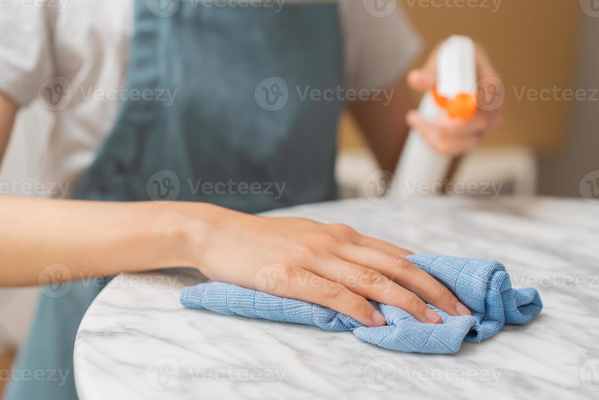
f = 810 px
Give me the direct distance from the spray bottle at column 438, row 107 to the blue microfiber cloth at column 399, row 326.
Straight line: 36.8 cm.

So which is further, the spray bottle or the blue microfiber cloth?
The spray bottle lies farther out.

